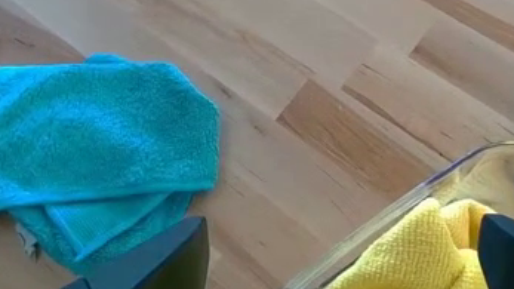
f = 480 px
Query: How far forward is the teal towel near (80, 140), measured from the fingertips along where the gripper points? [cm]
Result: 19.0 cm from the fingertips.
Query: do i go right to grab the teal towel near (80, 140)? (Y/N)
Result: N
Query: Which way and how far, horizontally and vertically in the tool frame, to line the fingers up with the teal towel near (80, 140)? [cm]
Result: It's 15.3 cm left and 4.2 cm down.
